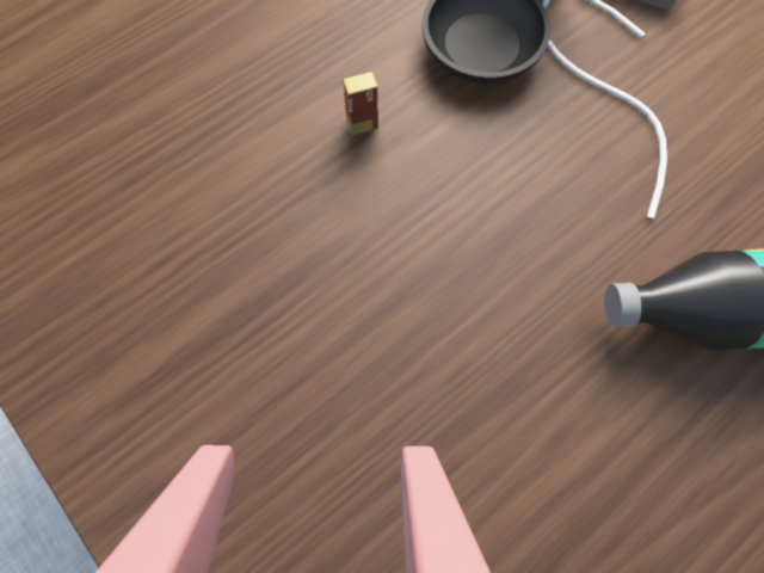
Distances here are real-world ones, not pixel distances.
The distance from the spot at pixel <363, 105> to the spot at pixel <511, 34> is 165 millimetres.
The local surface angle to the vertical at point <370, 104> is 0 deg.
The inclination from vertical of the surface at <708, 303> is 57 deg.
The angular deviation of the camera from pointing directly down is 20 deg.
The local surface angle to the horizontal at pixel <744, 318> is 39 deg.
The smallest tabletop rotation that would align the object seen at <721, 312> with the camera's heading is 86 deg.
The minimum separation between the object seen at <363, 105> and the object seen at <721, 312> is 223 millimetres.
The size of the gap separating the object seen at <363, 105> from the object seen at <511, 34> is 65 millimetres.
